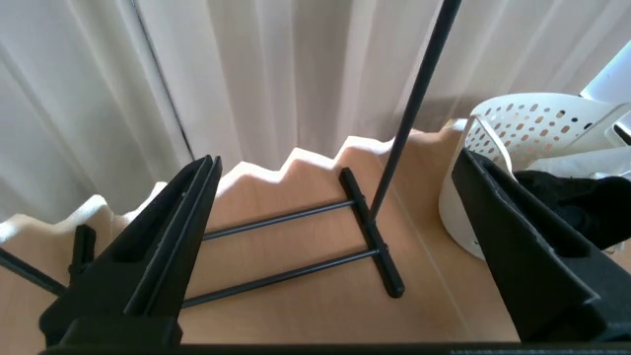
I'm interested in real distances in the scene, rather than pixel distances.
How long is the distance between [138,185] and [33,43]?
430 millimetres

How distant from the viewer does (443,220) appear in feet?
3.076

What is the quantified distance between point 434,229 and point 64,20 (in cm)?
97.7

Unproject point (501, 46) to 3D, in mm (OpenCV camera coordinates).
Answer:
(535, -371, 914)

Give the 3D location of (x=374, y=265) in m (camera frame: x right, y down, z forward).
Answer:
(0.163, 0.239, 0.868)

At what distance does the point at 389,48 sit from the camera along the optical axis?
839mm

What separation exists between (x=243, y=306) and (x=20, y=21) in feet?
2.288

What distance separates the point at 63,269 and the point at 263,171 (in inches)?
23.16

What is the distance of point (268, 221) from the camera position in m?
0.925

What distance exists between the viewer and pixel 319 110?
92.4 centimetres

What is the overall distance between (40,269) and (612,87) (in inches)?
73.58

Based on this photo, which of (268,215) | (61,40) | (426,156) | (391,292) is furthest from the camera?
(426,156)

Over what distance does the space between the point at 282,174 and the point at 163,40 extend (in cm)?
53.9

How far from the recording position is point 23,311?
2.508 feet

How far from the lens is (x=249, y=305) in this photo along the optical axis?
791 millimetres

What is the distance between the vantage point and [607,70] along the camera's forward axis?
1.132 metres

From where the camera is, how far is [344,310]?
2.606ft

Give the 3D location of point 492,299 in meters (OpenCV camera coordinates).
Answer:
(0.460, 0.315, 0.823)

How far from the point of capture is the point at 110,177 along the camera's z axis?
81.2 cm

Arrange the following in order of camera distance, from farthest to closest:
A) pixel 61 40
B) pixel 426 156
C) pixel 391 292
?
pixel 426 156 → pixel 391 292 → pixel 61 40

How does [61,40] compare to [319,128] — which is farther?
[319,128]

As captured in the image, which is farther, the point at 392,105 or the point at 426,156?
the point at 426,156
